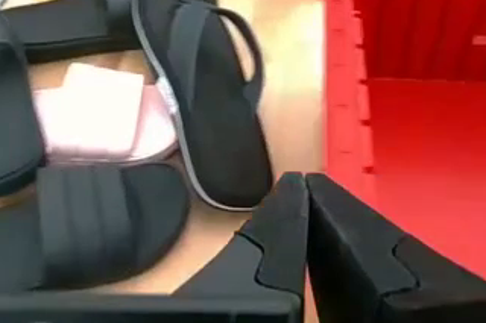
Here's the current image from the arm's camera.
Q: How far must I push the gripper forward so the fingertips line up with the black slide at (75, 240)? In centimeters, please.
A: 21.4 cm
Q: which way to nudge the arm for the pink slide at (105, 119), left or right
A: Left
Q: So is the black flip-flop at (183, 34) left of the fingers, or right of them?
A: Left
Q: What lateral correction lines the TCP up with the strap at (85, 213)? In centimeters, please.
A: Left: 14.2 cm
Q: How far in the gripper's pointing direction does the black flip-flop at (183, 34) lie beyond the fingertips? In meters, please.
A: 0.377 m
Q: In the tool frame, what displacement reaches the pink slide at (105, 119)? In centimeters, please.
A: Left: 15.0 cm, down: 11.5 cm, forward: 33.0 cm
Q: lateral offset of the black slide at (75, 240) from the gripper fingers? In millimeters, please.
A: Left: 146 mm
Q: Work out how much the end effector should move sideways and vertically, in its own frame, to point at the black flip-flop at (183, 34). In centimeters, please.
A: Left: 8.0 cm, down: 4.4 cm
